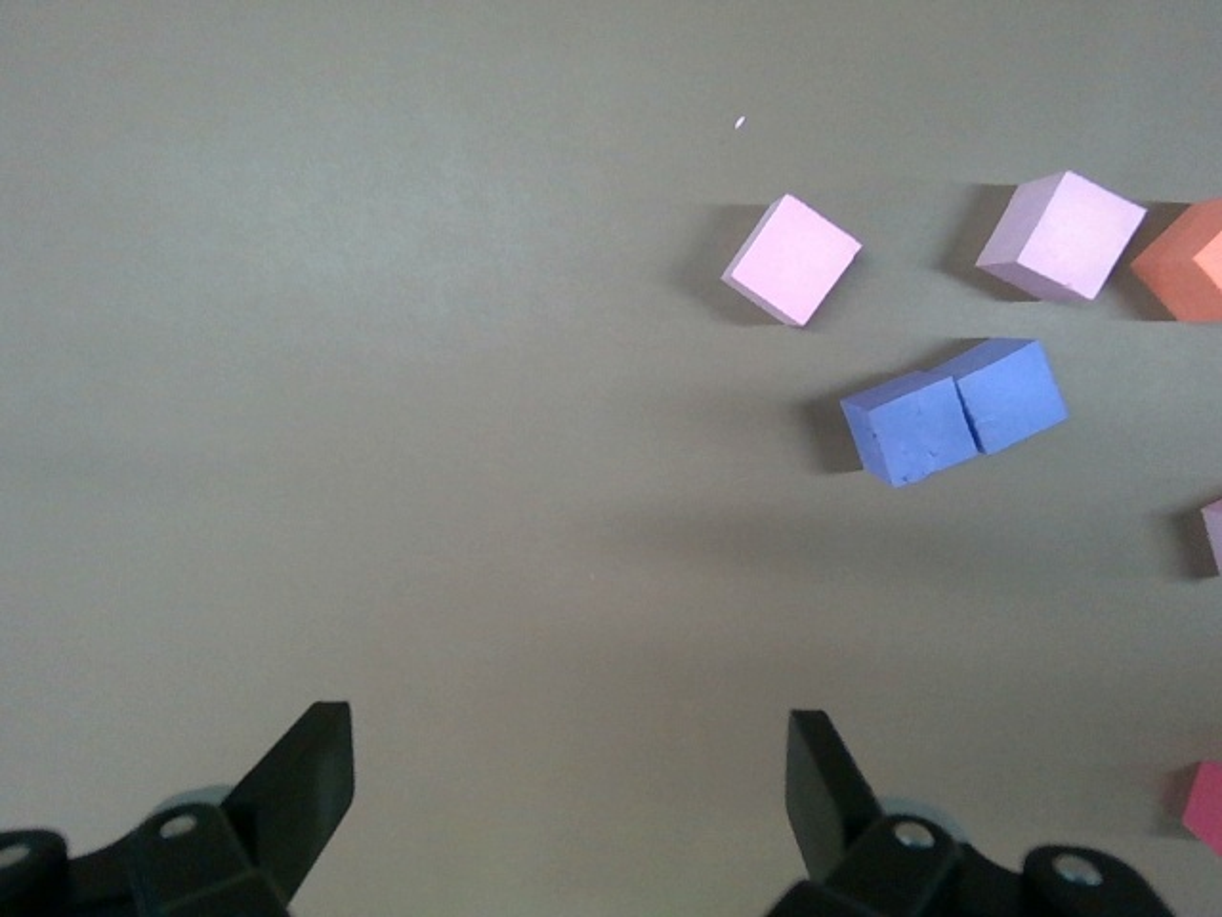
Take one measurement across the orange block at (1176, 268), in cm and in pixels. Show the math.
Real size ≈ 6.9 cm
Endpoints: (1176, 220), (1176, 318)
Size in the image = 318 − 220 = 98 px
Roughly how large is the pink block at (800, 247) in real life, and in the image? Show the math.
Real size ≈ 6.7 cm
Endpoints: (760, 305), (822, 217)
Size in the image = √((822 − 760)² + (305 − 217)²) = 108 px
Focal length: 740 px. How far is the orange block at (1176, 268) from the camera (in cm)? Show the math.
Depth = focal length × real size ÷ size in the image = 740 × 6.9 ÷ 98 = 52.1 cm
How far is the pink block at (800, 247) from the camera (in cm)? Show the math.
Depth = focal length × real size ÷ size in the image = 740 × 6.7 ÷ 108 = 45.9 cm
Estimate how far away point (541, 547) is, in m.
0.581
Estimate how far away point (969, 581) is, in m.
0.588
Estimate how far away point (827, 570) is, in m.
0.585
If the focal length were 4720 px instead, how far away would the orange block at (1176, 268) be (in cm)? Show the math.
Depth = focal length × real size ÷ size in the image = 4720 × 6.9 ÷ 98 = 332.3 cm
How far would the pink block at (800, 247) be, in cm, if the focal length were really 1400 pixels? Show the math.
Depth = focal length × real size ÷ size in the image = 1400 × 6.7 ÷ 108 = 86.9 cm
